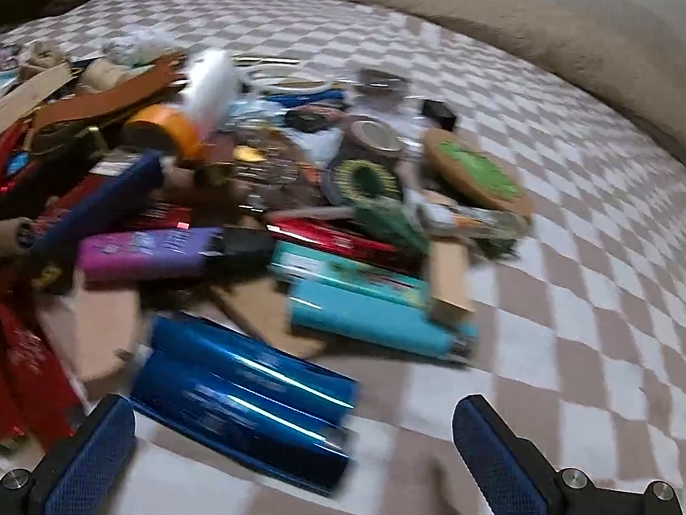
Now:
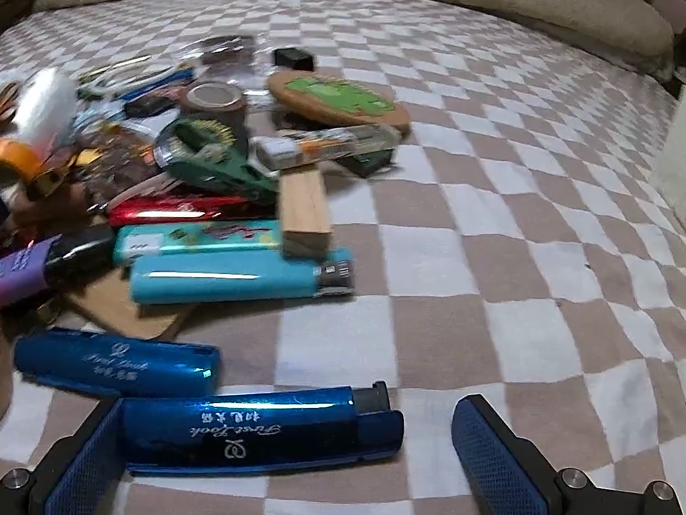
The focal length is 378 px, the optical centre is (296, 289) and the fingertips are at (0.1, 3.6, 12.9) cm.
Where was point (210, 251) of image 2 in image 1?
[365, 293]
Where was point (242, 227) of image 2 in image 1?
[390, 277]
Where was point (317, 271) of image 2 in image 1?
[449, 339]
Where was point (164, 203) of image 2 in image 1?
[321, 229]
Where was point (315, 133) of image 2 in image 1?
[467, 210]
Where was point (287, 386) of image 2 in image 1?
[408, 430]
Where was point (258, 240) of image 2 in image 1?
[404, 295]
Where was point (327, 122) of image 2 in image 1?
[467, 194]
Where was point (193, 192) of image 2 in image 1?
[350, 228]
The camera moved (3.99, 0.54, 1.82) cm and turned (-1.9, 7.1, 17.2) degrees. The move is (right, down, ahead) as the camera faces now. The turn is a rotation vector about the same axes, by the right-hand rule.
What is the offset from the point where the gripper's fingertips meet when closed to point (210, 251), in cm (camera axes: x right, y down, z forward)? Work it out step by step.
Match in image 1: (365, 293)
Lens distortion: small
Without the rotation = (365, 293) rotated by (1.9, -7.1, -17.2) degrees = (314, 267)
Parallax in x = 314 − 210 = 104 px
Pixels from centre = 314 − 296 = 18 px
Depth = (focal length × move right − pixels from centre × move ahead) ÷ parallax = (378 × 3.99 − 18 × 1.82) ÷ 104 = (1508.22 − 32.76) ÷ 104 = 1475.46 ÷ 104 = 14.2 cm
Right of the camera = (x − centre x) × depth ÷ focal length = (210 − 296) × 14.2 ÷ 378 = -3.2 cm
Down from the camera = (y − centre y) × depth ÷ focal length = (251 − 289) × 14.2 ÷ 378 = -1.4 cm
From the fingertips = (right, down, depth) − fingertips = (-3.2, -1.4, 14.2) − (0.1, 3.6, 12.9) = (-3.3, -5.0, 1.3) cm
Between the fingers? no
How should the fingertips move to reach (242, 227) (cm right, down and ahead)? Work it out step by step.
Match in image 1: (390, 277)
Lens distortion: small
Without the rotation = (390, 277) rotated by (1.9, -7.1, -17.2) degrees = (333, 245)
Parallax in x = 333 − 242 = 91 px
Pixels from centre = 333 − 296 = 37 px
Depth = (focal length × move right − pixels from centre × move ahead) ÷ parallax = (378 × 3.99 − 37 × 1.82) ÷ 91 = (1508.22 − 67.34) ÷ 91 = 1440.88 ÷ 91 = 15.8 cm
Right of the camera = (x − centre x) × depth ÷ focal length = (242 − 296) × 15.8 ÷ 378 = -2.3 cm
Down from the camera = (y − centre y) × depth ÷ focal length = (227 − 289) × 15.8 ÷ 378 = -2.6 cm
From the fingertips = (right, down, depth) − fingertips = (-2.3, -2.6, 15.8) − (0.1, 3.6, 12.9) = (-2.4, -6.2, 2.9) cm
Between the fingers? no
